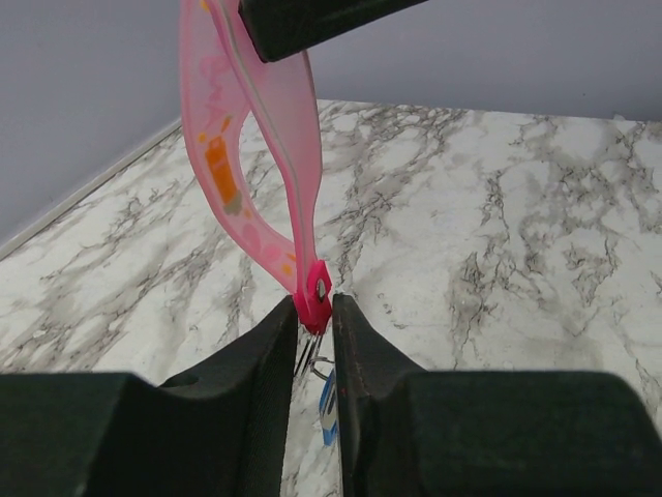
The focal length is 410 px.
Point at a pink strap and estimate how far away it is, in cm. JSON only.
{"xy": [226, 82], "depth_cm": 8.8}
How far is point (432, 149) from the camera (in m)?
0.520
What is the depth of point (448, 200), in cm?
44.1
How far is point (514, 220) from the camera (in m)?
0.405
